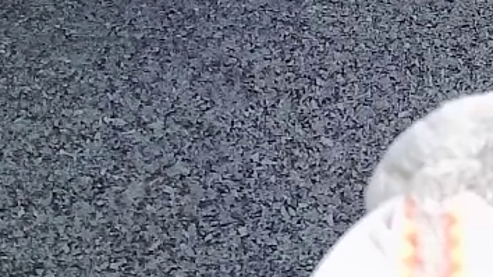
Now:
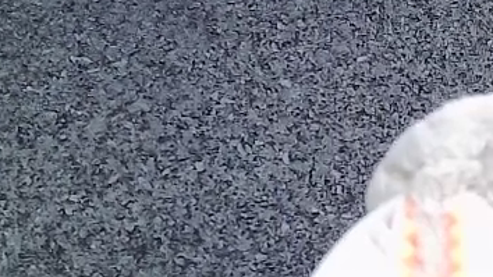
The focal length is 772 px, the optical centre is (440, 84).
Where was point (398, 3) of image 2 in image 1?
[438, 54]
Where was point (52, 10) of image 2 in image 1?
[82, 68]
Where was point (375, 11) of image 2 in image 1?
[415, 64]
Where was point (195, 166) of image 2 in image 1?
[239, 230]
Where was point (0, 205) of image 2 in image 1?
[39, 273]
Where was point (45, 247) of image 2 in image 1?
out of view
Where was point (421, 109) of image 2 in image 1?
hidden
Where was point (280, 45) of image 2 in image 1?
[321, 102]
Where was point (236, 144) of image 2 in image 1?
[280, 206]
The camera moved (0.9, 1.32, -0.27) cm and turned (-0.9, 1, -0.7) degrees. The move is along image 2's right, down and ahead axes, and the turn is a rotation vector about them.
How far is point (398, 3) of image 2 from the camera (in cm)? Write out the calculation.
Same point in image 1: (438, 54)
Lens distortion: small
Without the rotation = (438, 54) rotated by (0.9, -1, 0.7) degrees = (425, 42)
Disparity in y = 42 − 3 = 39 px
Pixels from centre = 42 − 84 = -42 px
Depth = (focal length × move down − pixels from centre × move ahead) ÷ disparity = (772 × 1.32 − (-42) × (-0.27)) ÷ 39 = (1019.04 − 11.34) ÷ 39 = 1007.7 ÷ 39 = 25.8 cm
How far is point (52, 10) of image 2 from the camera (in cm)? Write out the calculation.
Same point in image 1: (82, 68)
Lens distortion: too large to triangulate
Depth ≈ 20.6 cm
